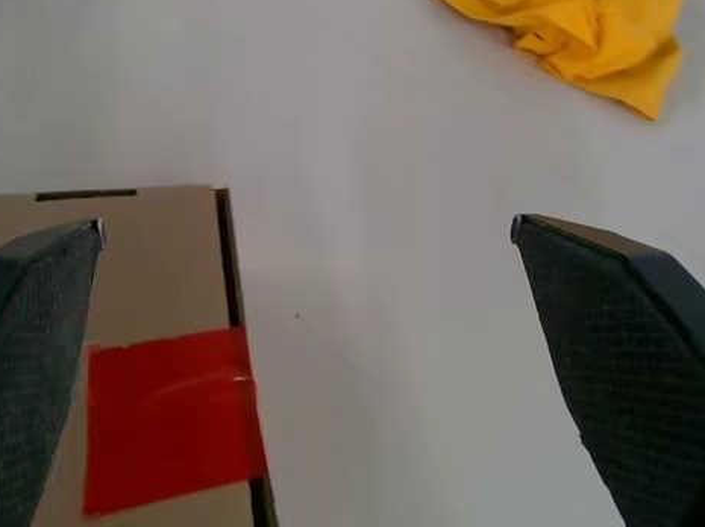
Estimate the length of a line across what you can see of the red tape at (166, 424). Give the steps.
Physical span: about 4.3 cm
Edge pixels: (155, 342), (176, 495)
Span in pixels = sqrt((176 - 155)^2 + (495 - 342)^2) = 154 px
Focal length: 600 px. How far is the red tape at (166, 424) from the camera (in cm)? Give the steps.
Distance from the camera = focal length * physical span / span in pixels = 600 * 4.3 / 154 = 16.8 cm
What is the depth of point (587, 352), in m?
0.080
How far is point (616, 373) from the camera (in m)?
0.074
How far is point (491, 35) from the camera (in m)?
0.413
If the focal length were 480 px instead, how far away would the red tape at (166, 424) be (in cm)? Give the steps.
Distance from the camera = focal length * physical span / span in pixels = 480 * 4.3 / 154 = 13.4 cm
